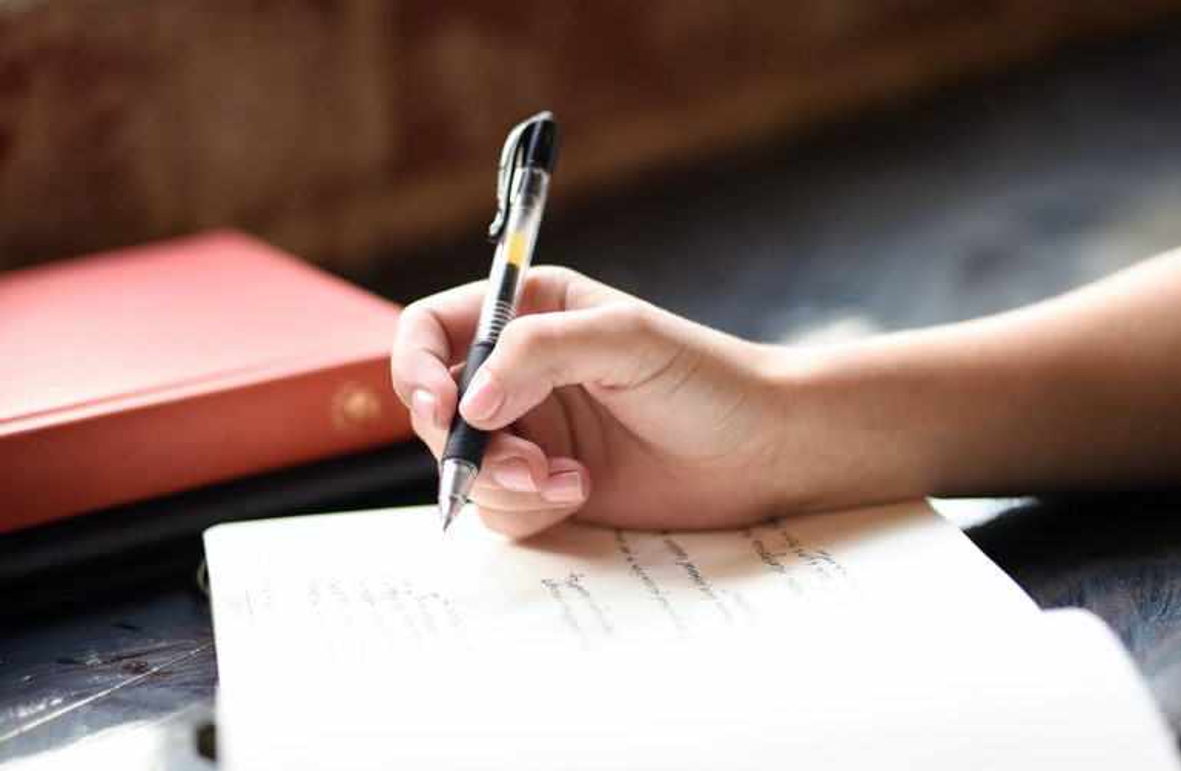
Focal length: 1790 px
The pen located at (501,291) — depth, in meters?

0.561

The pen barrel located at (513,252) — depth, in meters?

0.567

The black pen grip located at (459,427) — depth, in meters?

0.530

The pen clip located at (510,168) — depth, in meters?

0.579

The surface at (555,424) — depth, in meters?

0.592

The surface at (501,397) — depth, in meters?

0.523

